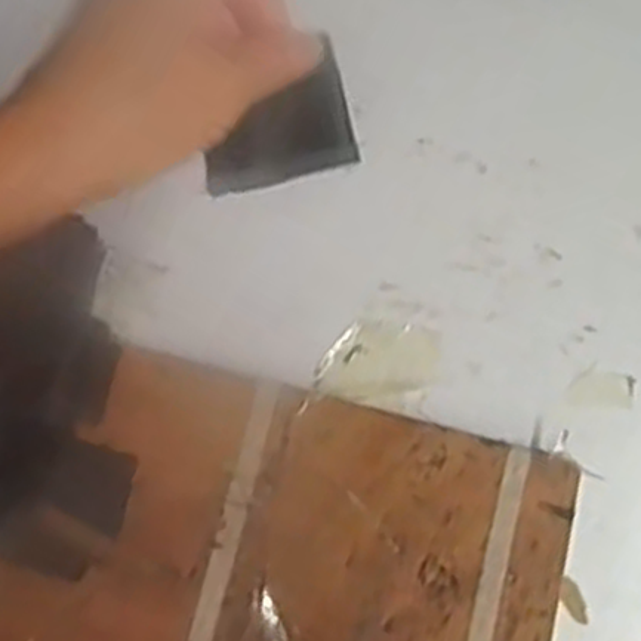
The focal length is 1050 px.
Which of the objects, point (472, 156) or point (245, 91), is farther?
point (472, 156)

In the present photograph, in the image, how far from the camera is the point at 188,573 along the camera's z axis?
0.438 m

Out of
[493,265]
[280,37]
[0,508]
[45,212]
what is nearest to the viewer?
[45,212]

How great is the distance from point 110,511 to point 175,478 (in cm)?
3.0

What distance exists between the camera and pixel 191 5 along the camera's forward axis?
305 mm

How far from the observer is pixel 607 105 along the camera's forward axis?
20.03 inches

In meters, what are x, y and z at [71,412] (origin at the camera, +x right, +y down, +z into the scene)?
(-0.106, 0.039, 0.447)

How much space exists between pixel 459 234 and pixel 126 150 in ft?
0.734

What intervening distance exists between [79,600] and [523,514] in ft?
0.609

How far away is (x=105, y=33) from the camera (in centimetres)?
29.7

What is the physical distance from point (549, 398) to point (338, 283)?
106 mm

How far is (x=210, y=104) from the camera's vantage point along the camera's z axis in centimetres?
31.4

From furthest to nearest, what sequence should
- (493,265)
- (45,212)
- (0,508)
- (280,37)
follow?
(493,265) → (0,508) → (280,37) → (45,212)

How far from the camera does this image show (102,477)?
444mm

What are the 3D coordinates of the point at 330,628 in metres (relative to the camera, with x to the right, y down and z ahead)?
(0.004, 0.124, 0.436)

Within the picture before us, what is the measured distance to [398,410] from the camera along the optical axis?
0.466 metres

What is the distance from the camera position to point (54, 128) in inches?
11.47

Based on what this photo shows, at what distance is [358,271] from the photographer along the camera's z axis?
1.590 ft

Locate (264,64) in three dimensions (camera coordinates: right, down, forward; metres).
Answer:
(-0.018, -0.081, 0.328)

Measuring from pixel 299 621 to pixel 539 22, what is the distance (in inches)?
11.95

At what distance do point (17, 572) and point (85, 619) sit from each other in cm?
3.4

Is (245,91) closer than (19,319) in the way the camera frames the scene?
Yes

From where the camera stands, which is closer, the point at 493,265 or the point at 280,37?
the point at 280,37
